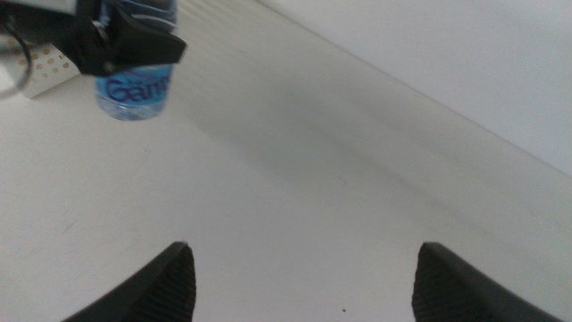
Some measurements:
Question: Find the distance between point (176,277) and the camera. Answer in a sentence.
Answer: The range from the camera to point (176,277) is 10.0 centimetres.

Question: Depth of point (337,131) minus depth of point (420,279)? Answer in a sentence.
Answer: Along the viewing axis, point (337,131) lies beyond point (420,279) by 44.5 centimetres.

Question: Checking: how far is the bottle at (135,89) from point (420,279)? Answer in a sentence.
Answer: The straight-line distance between the bottle at (135,89) and point (420,279) is 29.6 centimetres.

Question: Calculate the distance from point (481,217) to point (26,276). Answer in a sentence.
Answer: A straight line from point (481,217) to point (26,276) would be 50.3 centimetres long.

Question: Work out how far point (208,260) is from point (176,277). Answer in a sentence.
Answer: The direct distance between point (208,260) and point (176,277) works out to 34.3 centimetres.

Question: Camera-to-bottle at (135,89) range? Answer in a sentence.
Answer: Measured from the camera, the bottle at (135,89) is 34.2 centimetres away.

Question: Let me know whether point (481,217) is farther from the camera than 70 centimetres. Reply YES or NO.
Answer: NO

